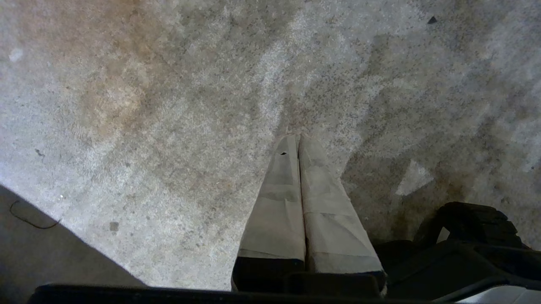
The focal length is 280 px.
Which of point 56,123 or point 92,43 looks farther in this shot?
point 56,123

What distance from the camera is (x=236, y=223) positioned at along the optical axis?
0.52 metres

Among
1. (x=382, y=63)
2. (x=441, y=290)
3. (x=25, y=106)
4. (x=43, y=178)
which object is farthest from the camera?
(x=43, y=178)

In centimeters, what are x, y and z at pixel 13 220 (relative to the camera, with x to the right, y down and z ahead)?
(-49.8, 12.4, 52.9)

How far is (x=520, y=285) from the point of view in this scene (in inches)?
10.08

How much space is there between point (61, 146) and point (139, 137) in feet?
0.49

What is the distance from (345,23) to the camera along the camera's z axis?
0.42 m

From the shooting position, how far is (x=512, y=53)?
426 mm

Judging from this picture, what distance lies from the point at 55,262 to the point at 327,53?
657 millimetres

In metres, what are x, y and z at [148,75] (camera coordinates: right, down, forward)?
(-0.200, -0.134, 0.450)

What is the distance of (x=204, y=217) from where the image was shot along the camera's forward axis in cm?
51.4

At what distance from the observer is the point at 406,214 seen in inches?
19.85

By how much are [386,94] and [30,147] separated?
2.074 ft

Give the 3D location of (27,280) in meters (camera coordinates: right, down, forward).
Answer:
(-0.498, 0.256, 0.562)

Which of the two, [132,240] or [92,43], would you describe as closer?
[92,43]

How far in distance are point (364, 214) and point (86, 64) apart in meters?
0.55

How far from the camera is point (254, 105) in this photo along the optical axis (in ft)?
1.51

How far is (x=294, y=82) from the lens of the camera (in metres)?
0.45

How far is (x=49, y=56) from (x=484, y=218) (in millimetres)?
733

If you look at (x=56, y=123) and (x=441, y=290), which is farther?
(x=56, y=123)

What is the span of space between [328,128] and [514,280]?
29.7 cm

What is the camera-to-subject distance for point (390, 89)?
0.45 meters

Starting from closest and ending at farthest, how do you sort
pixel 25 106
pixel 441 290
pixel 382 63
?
pixel 441 290
pixel 382 63
pixel 25 106
